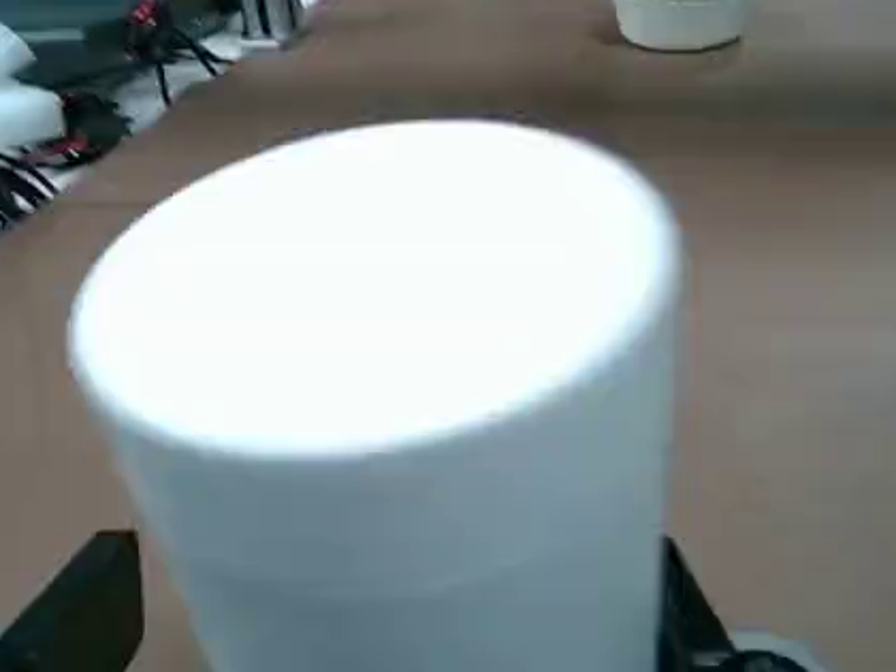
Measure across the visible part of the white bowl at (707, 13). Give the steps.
Actual size ~ 10.4 cm
Edge pixels: (615, 5), (752, 5)
Size in pixels = 752 - 615 = 137 px
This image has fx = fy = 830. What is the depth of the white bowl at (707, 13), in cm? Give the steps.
Depth = focal length * actual size / size in pixels = 830 * 10.4 / 137 = 63.0 cm
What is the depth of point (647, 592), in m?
0.097
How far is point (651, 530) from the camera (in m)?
0.092
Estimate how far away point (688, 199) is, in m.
0.449
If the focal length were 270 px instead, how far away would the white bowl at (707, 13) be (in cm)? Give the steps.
Depth = focal length * actual size / size in pixels = 270 * 10.4 / 137 = 20.5 cm
